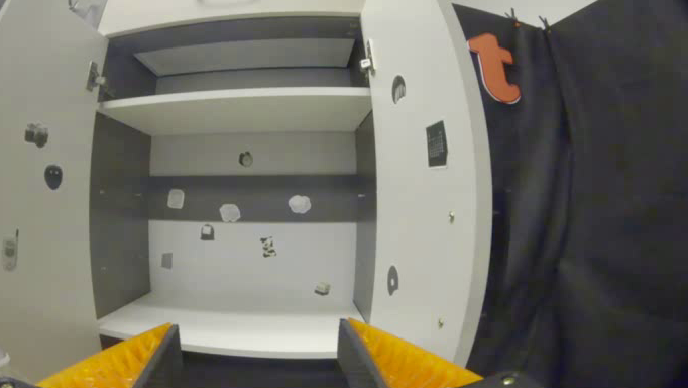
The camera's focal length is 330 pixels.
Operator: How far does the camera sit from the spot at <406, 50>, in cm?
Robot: 32.0 cm
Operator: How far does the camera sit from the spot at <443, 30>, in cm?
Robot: 23.1 cm
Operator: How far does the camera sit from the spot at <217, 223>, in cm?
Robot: 70.7 cm
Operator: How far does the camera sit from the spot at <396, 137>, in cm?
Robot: 38.8 cm
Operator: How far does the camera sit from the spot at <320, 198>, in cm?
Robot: 74.2 cm
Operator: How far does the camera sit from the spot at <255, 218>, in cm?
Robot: 72.1 cm
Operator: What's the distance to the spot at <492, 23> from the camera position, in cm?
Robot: 95.0 cm
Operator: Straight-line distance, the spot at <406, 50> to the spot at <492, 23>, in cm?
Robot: 95.6 cm
